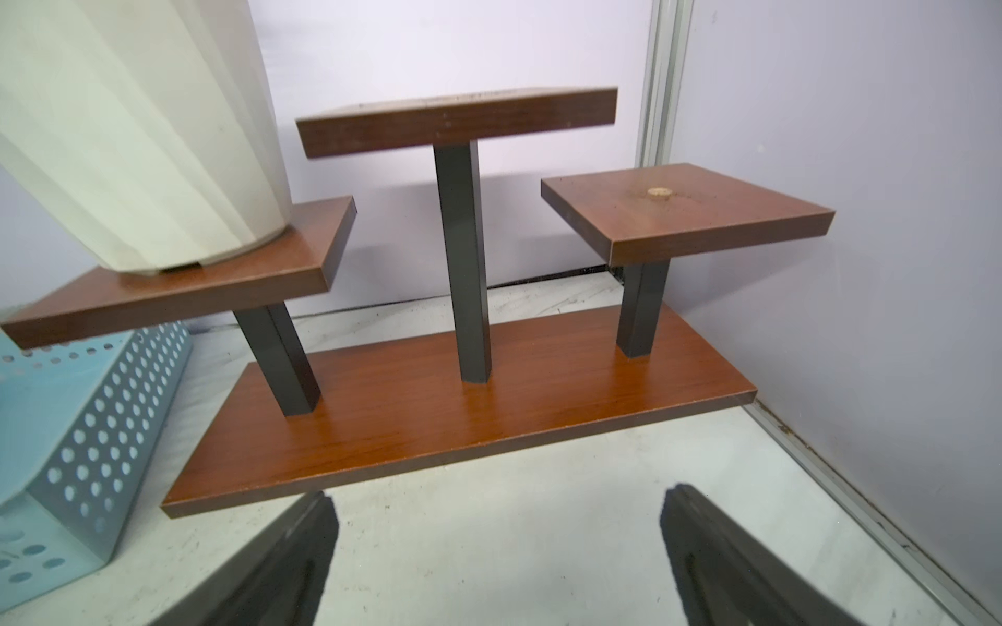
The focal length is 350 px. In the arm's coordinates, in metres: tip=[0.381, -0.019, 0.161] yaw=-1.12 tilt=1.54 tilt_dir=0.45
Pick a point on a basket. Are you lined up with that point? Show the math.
Basket: at (92, 413)
Where the gripper would land if it went straight down: below the image
Gap right in the image ≈ -0.287 m
Gap up in the image ≈ 0.120 m
Image right, in the arm's axes = (cos(yaw), sin(yaw)) = (cos(-1.12), sin(-1.12)) = (0.436, -0.900)
Image up, in the arm's axes = (-sin(yaw), cos(yaw)) = (0.900, 0.436)
Move = gap right * image right + gap up * image up = -0.287 * (0.436, -0.900) + 0.120 * (0.900, 0.436) = (-0.017, 0.311) m
Goal = tip + move = (0.381, -0.019) + (-0.017, 0.311) = (0.364, 0.292) m
Distance to move = sqrt((-0.017)^2 + 0.311^2) = 0.311 m
Lined up (within 0.02 m)? 0.311 >= 0.02, so no
